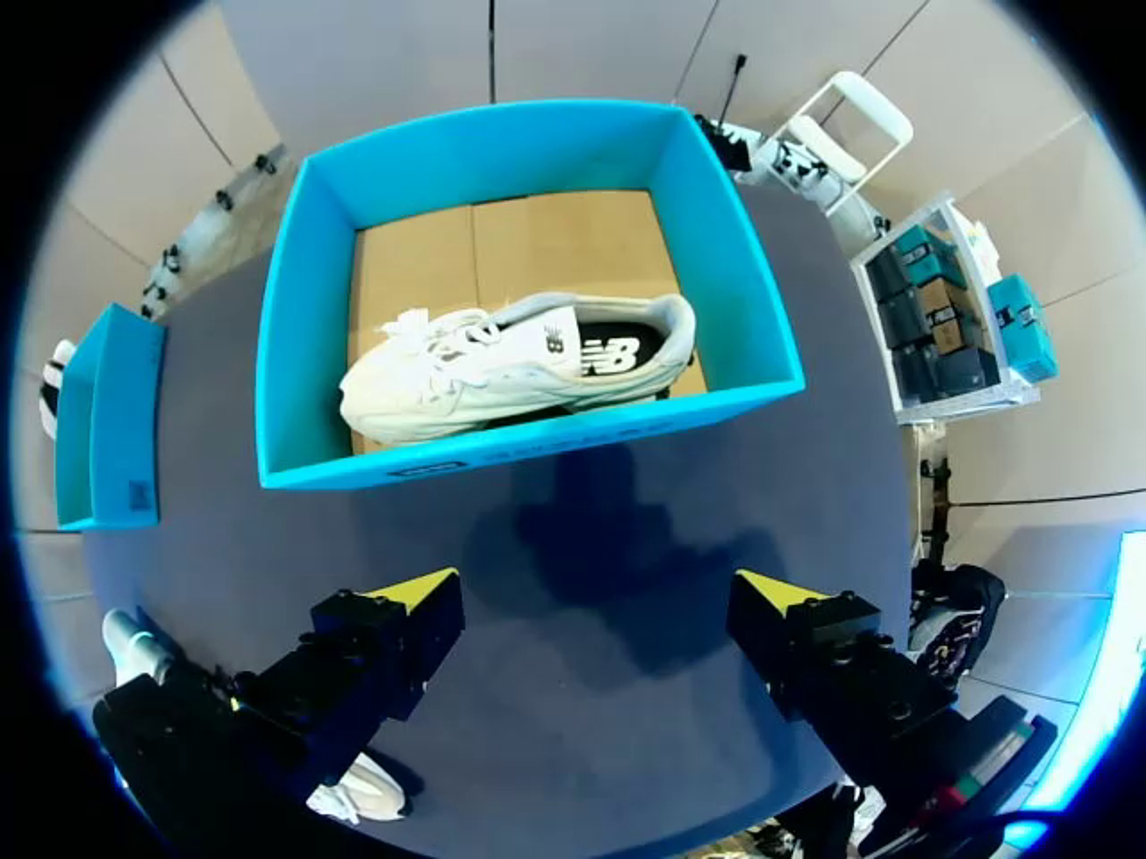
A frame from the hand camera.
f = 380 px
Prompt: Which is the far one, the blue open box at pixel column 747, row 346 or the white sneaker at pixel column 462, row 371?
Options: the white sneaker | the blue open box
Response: the blue open box

